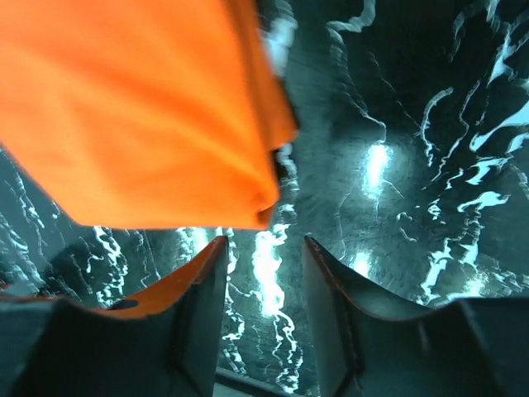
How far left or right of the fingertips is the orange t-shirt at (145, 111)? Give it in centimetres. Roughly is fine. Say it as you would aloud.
Left seven centimetres.
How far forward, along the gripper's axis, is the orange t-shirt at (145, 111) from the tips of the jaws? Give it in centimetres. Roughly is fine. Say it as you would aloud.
Seven centimetres.
